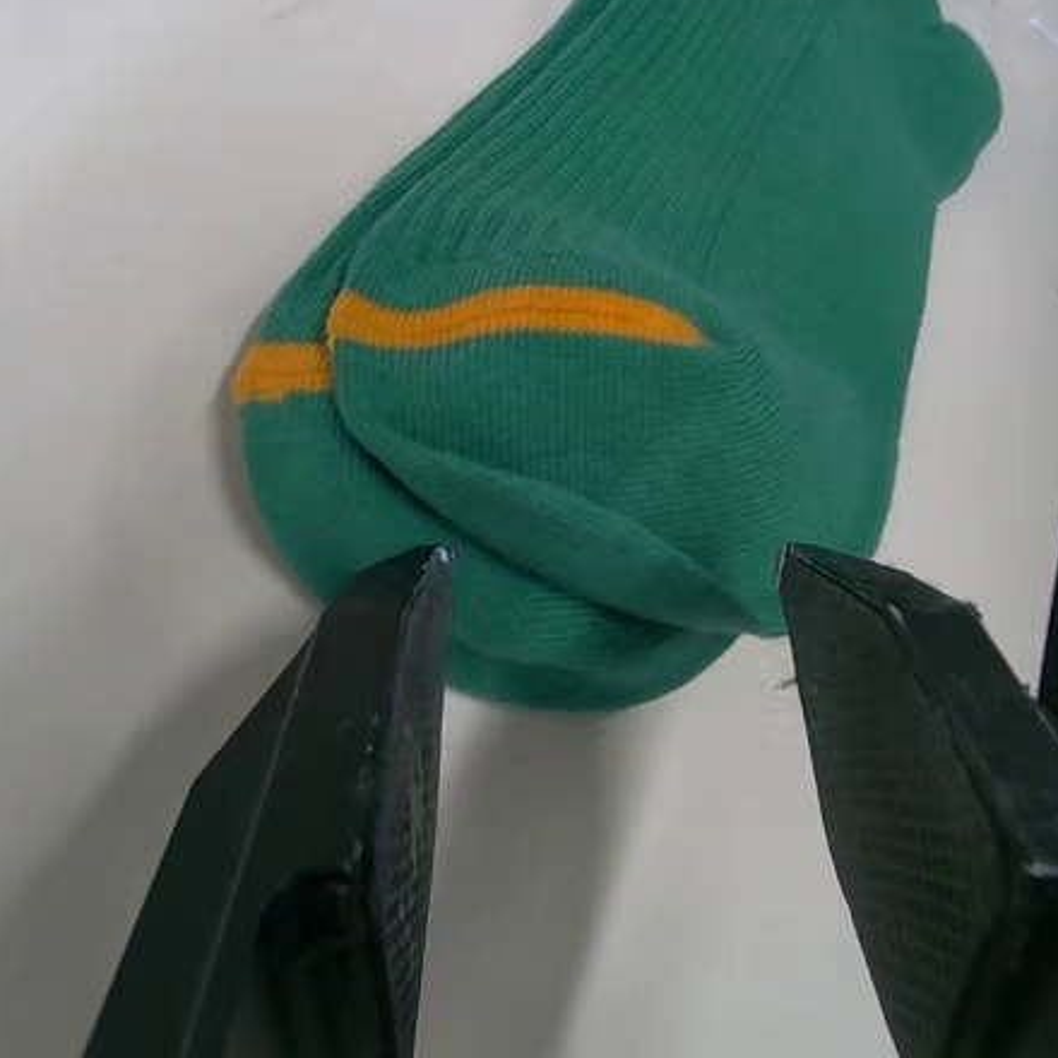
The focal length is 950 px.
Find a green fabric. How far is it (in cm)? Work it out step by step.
Position in the image: (734, 138)
Opposite edges: (470, 106), (889, 492)
Apparent size = sqrt((889 - 470)^2 + (492 - 106)^2) = 570 px
True size ≈ 8.9 cm
Distance = focal length * true size / apparent size = 950 * 8.9 / 570 = 14.8 cm
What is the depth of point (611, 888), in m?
0.120
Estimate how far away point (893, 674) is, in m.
0.072
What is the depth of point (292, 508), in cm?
10.1
